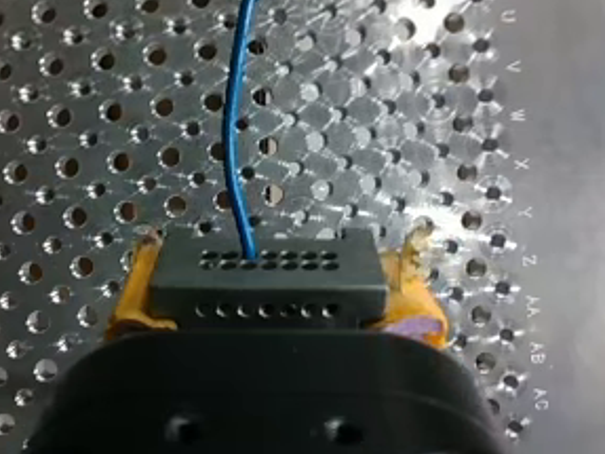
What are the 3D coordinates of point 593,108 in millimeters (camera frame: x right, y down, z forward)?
(126, -51, 285)

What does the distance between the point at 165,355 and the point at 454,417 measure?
37 mm

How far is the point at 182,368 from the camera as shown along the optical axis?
0.081 meters

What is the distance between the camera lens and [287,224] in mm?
260

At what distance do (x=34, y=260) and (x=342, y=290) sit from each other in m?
0.178

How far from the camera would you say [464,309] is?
11.18 inches

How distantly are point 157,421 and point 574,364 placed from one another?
0.860ft

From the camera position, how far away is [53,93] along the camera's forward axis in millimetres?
249

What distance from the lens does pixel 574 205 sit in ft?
0.943

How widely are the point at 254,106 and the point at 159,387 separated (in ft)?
0.630

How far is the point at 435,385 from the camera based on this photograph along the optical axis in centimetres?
8.2

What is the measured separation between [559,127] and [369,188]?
9.1cm

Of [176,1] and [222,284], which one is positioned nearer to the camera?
[222,284]

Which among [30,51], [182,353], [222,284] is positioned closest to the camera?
[182,353]

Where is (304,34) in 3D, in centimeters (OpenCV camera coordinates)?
(0.1, -7.9, 26.3)

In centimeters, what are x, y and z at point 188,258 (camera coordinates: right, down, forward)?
(-2.1, 0.6, 11.9)

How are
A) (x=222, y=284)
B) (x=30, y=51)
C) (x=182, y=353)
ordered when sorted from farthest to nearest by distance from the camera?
(x=30, y=51) → (x=222, y=284) → (x=182, y=353)

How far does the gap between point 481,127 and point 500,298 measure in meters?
0.076

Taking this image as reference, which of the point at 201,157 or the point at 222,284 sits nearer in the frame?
the point at 222,284

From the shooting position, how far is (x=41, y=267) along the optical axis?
0.820ft

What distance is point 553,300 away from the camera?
28.9 centimetres

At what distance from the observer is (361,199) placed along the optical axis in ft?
0.861

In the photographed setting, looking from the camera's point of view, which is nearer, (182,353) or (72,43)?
(182,353)
